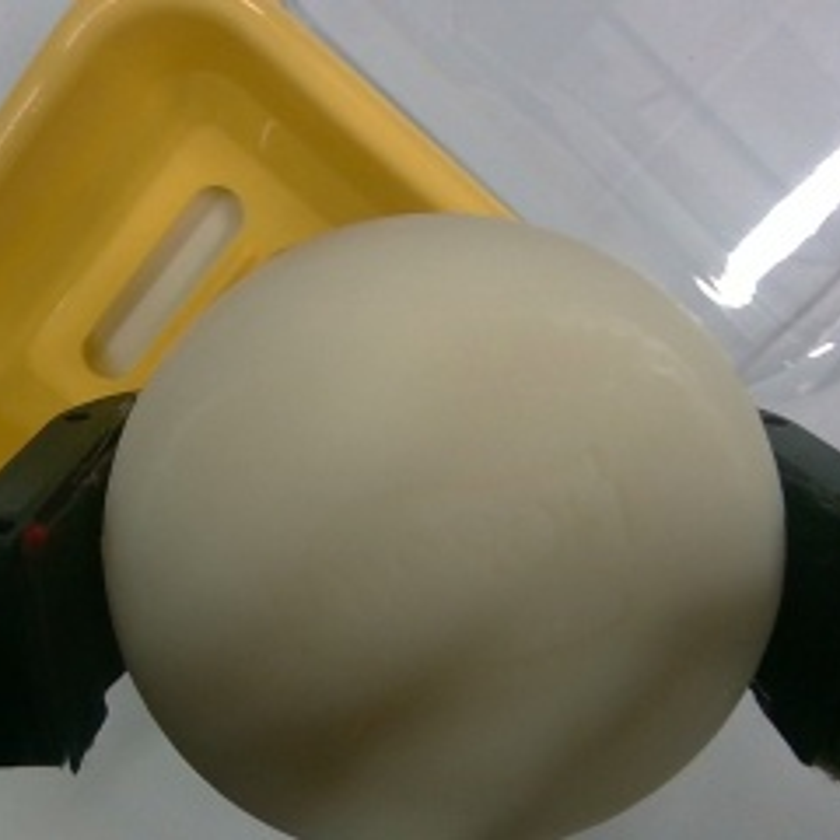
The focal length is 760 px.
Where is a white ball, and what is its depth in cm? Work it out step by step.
Location: (442, 502)
Edges: (106, 528), (778, 528)
Span in pixels = 778 - 106 = 672 px
Real span ≈ 6.5 cm
Distance from the camera = focal length · real span / span in pixels = 760 · 6.5 / 672 = 7.4 cm
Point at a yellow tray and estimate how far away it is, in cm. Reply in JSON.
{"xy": [190, 141], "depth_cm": 13.2}
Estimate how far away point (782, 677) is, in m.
0.08
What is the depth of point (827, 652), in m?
0.07
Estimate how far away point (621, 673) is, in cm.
7.1
